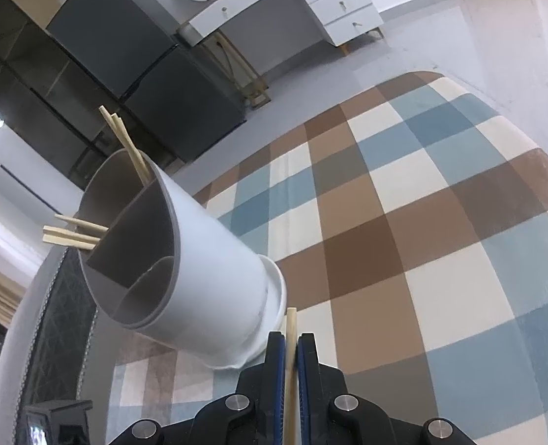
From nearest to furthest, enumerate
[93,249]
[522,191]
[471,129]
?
[522,191], [93,249], [471,129]

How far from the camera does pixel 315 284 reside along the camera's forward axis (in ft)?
0.815

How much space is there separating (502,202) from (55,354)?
948 millimetres

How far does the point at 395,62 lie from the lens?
1.206m

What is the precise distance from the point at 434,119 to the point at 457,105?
3.6cm

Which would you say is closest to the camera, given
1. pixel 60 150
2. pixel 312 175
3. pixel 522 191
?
pixel 522 191

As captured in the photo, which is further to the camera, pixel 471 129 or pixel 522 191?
pixel 471 129

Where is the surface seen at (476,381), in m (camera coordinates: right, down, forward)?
(0.117, 0.088, 0.127)

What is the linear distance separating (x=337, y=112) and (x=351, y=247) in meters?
0.251

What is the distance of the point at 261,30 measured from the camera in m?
1.828

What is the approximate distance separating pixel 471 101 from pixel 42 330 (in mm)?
1002

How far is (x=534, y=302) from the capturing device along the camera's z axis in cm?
13.0

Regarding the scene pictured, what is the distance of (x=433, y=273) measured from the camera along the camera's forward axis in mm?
189

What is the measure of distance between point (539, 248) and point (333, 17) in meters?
1.731

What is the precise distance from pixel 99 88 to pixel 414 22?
1988 millimetres

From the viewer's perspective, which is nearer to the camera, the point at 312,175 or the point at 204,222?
the point at 204,222

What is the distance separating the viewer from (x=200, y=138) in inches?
70.50

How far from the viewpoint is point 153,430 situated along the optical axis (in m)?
0.059

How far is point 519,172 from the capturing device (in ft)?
0.612

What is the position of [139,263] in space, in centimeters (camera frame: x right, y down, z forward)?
(-10.9, 3.0, 22.7)

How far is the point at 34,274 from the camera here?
2224 mm

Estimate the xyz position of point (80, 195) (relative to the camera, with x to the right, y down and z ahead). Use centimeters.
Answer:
(-152.0, -25.8, 204.1)

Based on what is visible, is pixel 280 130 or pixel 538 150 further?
pixel 280 130
